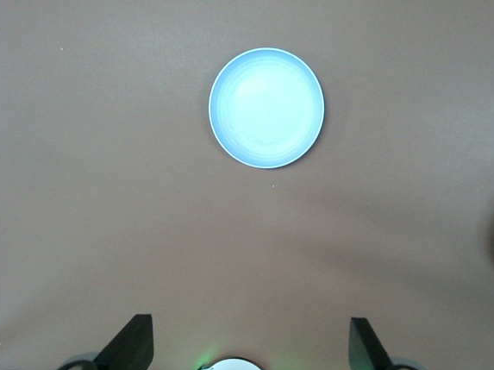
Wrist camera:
Q: is the light blue plate near (266, 97) over 9 centimeters wide
Format: JSON
A: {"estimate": true}
Q: How far is the light blue plate near (266, 97) from me, looking through this camera in centimeters? Format: JSON
A: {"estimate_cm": 58.2}
